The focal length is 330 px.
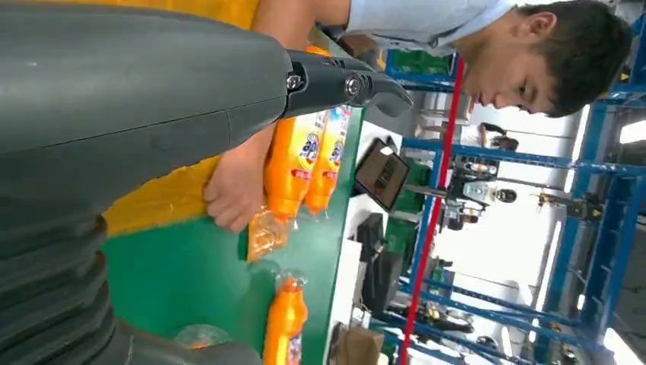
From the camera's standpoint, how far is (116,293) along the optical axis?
1.095 ft

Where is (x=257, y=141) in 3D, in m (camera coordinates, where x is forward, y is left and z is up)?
(0.437, 0.095, 0.057)

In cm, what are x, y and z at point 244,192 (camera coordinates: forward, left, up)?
(42.8, 10.9, -1.1)

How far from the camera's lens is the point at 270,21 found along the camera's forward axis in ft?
1.428

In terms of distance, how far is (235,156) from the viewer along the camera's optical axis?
0.418 m

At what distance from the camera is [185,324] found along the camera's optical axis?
431 millimetres

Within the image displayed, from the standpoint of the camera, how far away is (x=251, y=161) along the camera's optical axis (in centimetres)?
42.8

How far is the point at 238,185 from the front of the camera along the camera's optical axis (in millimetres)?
419

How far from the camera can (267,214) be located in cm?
53.4

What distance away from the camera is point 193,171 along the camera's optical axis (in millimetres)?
394

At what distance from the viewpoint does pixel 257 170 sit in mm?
438
